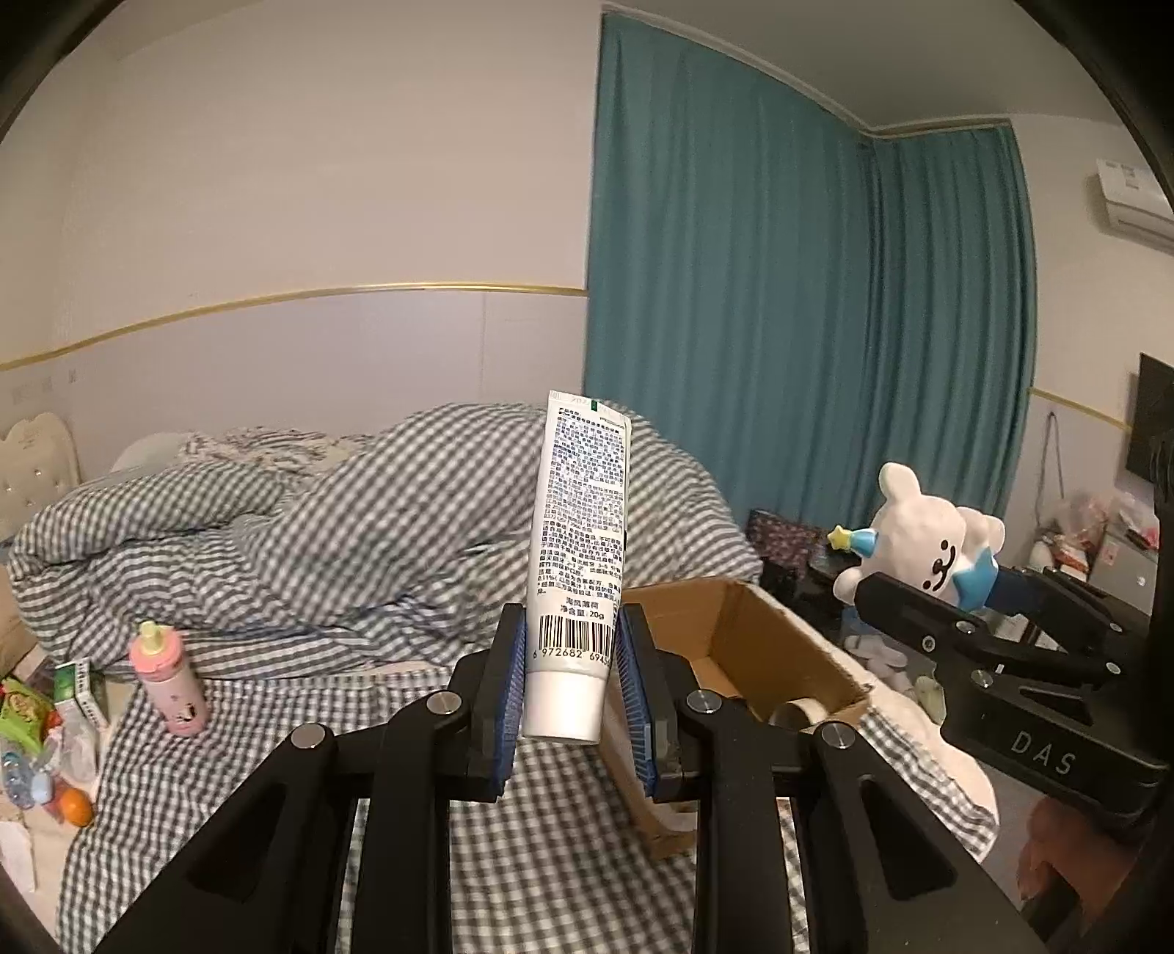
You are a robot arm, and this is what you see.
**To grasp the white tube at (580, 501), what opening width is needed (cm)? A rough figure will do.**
around 3 centimeters

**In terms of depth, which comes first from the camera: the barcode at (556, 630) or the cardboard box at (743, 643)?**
the barcode

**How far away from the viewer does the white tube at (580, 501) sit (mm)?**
around 136 millimeters

